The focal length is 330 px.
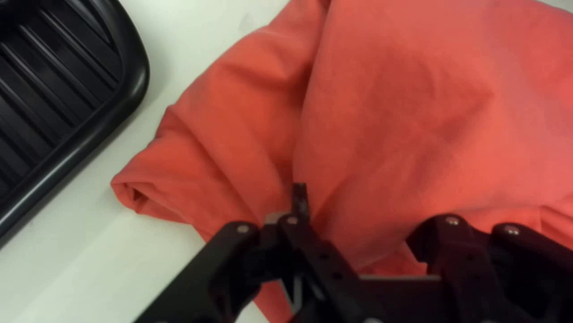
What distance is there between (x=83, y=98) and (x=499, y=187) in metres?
0.23

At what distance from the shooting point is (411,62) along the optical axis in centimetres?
13.8

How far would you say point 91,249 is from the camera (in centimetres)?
20.7

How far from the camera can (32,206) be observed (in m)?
0.19

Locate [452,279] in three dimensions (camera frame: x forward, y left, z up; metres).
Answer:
(0.087, -0.043, -0.031)

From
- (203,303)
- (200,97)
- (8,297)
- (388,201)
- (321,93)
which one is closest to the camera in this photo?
(203,303)

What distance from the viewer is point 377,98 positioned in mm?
144

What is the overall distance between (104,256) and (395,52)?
205 millimetres

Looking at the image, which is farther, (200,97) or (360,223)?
(200,97)

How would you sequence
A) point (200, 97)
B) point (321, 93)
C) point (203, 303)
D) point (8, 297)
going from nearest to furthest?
1. point (203, 303)
2. point (321, 93)
3. point (200, 97)
4. point (8, 297)

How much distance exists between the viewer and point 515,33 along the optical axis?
0.472ft

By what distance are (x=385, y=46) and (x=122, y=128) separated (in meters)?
0.17

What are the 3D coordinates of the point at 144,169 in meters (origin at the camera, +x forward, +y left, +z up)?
(0.184, 0.080, -0.004)

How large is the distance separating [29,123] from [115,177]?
0.264ft

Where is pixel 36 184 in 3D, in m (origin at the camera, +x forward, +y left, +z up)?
(0.184, 0.141, -0.012)

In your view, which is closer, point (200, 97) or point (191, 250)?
point (200, 97)

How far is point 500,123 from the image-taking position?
0.12 m

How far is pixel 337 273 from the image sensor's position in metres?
0.09

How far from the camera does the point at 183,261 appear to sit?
0.21 m

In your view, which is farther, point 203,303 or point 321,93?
point 321,93

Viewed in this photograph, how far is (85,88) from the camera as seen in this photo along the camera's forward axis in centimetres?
21.1

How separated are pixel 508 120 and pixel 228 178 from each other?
12.6 centimetres

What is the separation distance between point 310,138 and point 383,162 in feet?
0.12
